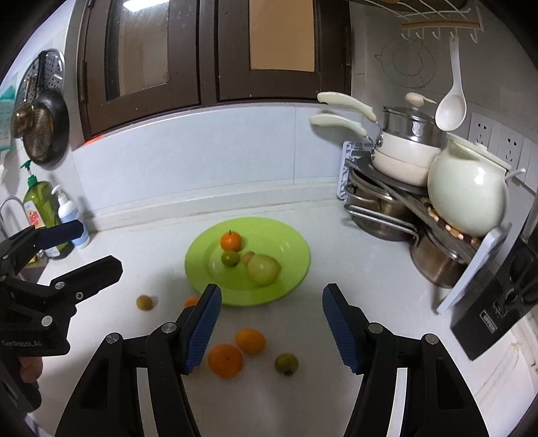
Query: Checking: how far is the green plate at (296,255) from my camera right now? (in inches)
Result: approximately 14.0 inches
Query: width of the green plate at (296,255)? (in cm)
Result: approximately 21.8 centimeters
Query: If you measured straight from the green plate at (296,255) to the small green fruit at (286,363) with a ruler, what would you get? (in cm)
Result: approximately 19.1 centimeters
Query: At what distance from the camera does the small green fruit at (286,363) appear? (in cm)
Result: approximately 20.1 centimeters
